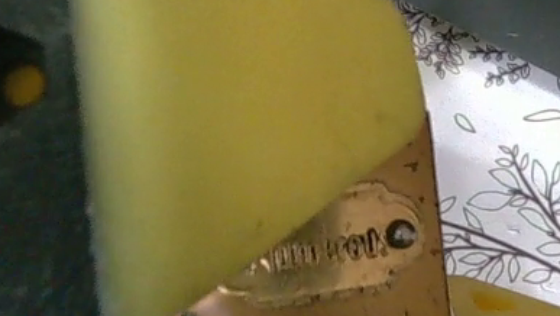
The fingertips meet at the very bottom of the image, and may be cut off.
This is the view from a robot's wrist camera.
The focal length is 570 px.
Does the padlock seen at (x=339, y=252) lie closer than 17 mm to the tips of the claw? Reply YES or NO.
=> NO.
